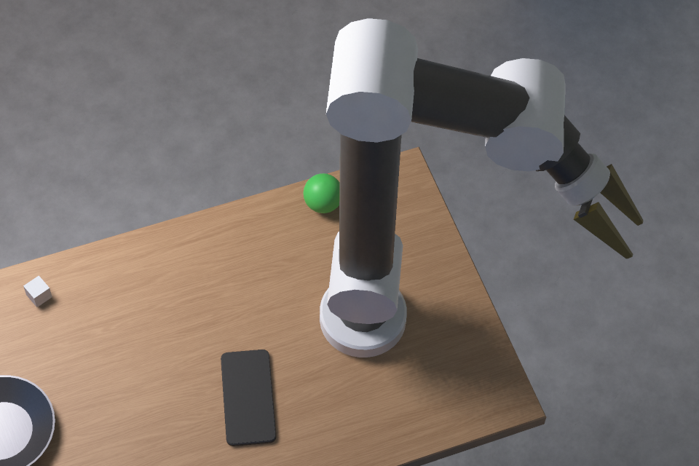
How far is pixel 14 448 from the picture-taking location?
235.2 cm

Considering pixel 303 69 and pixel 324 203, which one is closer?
pixel 324 203

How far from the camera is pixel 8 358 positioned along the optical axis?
7.996 feet

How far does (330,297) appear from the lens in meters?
2.31

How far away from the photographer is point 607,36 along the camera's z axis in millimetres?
3837

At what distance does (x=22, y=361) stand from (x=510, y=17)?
6.101 feet

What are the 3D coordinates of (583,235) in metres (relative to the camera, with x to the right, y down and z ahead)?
(0.539, 0.006, 3.530)

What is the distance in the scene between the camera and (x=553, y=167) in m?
2.13

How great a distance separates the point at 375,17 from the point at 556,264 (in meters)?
0.82

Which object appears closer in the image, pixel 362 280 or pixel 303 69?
pixel 362 280

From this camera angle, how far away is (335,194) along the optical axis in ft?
8.36

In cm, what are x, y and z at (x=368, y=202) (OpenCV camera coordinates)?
(2.7, -4.3, 211.1)

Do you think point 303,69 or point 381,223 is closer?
point 381,223

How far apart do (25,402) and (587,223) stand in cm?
91.7

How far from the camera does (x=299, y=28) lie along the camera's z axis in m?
3.83

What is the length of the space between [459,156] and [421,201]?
41.23 inches

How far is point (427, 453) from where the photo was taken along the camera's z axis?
2.37 meters
